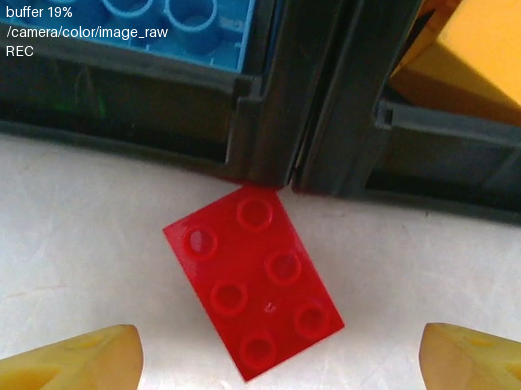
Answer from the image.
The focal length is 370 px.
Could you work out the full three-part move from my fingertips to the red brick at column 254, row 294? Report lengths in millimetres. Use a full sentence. Getting the fingertips onto the red brick at column 254, row 294 requires moving 7 mm to the left, 8 mm up and 10 mm forward.
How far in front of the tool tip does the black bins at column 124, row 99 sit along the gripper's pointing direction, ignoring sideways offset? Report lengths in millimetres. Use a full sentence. Projected onto the approach axis, the distance from the fingertips to the black bins at column 124, row 99 comes to 11 mm.
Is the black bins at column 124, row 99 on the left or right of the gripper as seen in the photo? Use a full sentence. Aligning the TCP with the black bins at column 124, row 99 requires a shift to the left.
